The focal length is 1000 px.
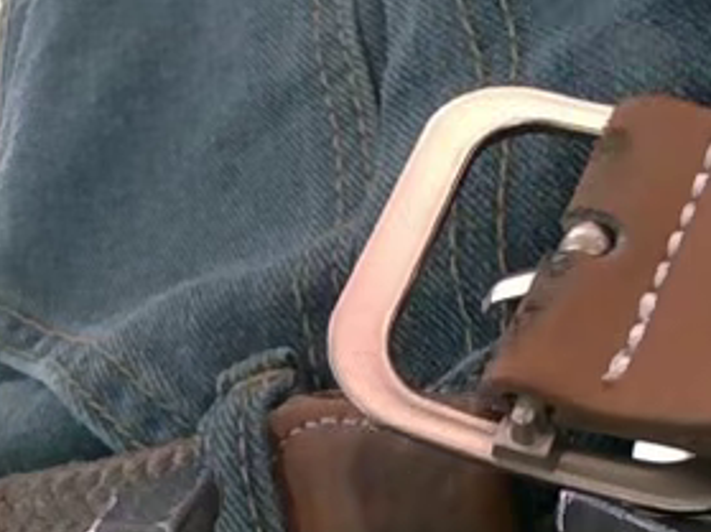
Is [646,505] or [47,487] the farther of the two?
[47,487]

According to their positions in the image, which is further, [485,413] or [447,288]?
[447,288]

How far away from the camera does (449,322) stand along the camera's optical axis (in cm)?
12.4

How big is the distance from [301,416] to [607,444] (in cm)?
4.3

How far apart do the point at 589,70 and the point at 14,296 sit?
14.3 cm

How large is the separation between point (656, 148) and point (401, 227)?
0.088 ft

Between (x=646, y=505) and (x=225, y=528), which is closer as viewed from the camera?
(x=646, y=505)

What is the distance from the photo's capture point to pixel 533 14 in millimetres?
129

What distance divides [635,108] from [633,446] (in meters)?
0.03

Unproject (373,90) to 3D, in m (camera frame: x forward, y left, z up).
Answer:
(0.156, -0.003, 0.026)

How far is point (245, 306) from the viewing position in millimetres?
150

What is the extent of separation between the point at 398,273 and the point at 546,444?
0.082 feet

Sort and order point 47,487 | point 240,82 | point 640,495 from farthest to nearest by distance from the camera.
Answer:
point 240,82 > point 47,487 > point 640,495

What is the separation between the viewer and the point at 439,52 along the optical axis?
0.14 meters

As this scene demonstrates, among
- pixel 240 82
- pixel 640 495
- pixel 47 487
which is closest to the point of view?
pixel 640 495

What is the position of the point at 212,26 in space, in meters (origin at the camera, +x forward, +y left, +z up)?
(0.196, 0.027, 0.045)

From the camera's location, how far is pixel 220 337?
0.497ft

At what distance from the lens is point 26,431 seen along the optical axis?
187 millimetres

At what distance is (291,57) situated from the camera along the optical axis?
173 mm

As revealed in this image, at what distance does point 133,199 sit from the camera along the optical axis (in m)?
0.20

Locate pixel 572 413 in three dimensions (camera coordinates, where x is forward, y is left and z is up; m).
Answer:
(0.088, -0.019, -0.013)

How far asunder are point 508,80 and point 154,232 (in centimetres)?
8.6

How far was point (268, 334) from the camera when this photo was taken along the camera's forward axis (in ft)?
0.47
